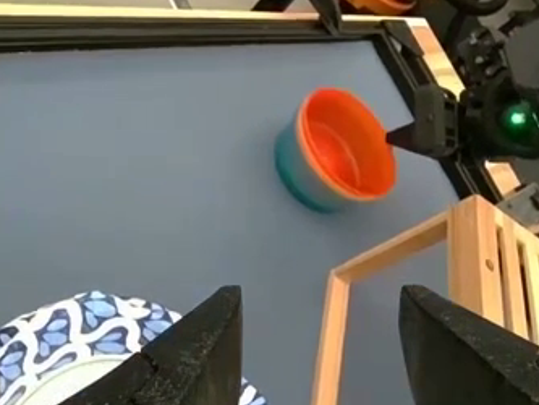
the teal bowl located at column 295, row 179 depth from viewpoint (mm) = 508
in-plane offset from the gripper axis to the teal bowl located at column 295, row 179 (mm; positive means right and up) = [8, -81]
